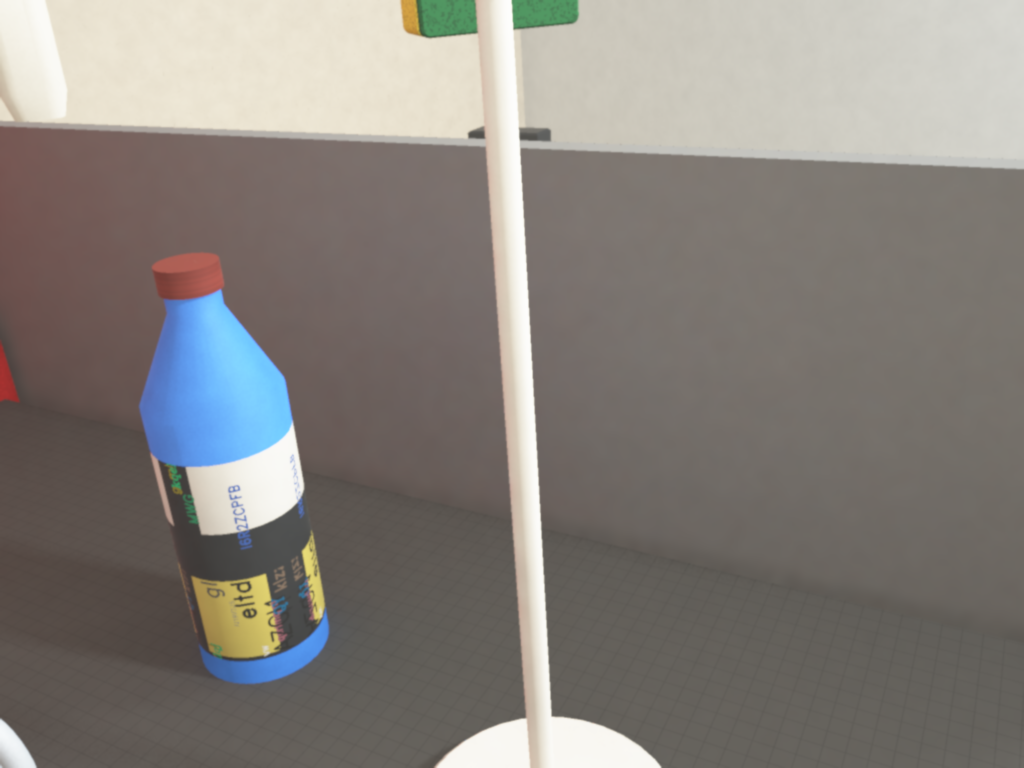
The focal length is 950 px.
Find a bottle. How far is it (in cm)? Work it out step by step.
Location: (231, 483)
Edges: (177, 255), (282, 676)
Apparent size = √((282 − 177)² + (676 − 255)²) = 434 px
Real size ≈ 22.5 cm
Distance from the camera = focal length × real size ÷ apparent size = 950 × 22.5 ÷ 434 = 49.3 cm
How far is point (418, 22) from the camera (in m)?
0.41
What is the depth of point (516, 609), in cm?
54.2
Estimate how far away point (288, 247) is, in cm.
64.7
